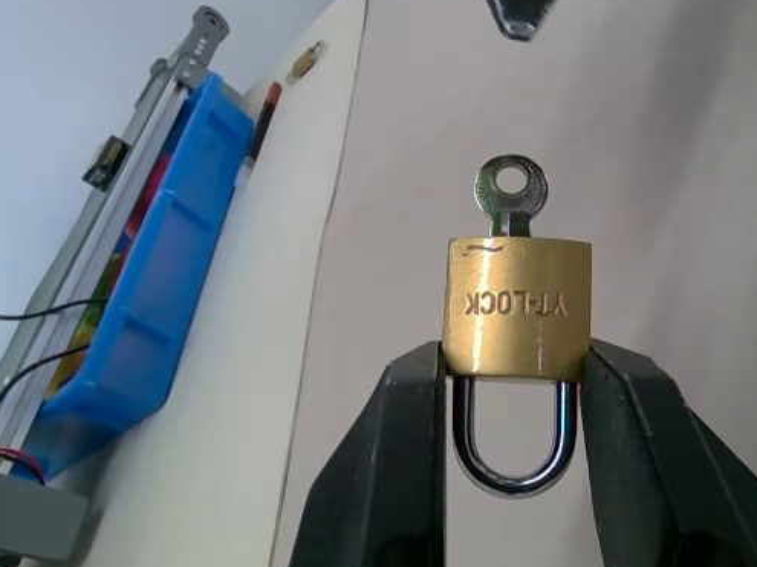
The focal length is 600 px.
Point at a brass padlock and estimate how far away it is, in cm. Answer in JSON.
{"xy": [517, 289], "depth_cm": 9.8}
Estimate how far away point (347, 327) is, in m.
0.29
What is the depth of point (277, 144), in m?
0.53
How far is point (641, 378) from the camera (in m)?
0.08
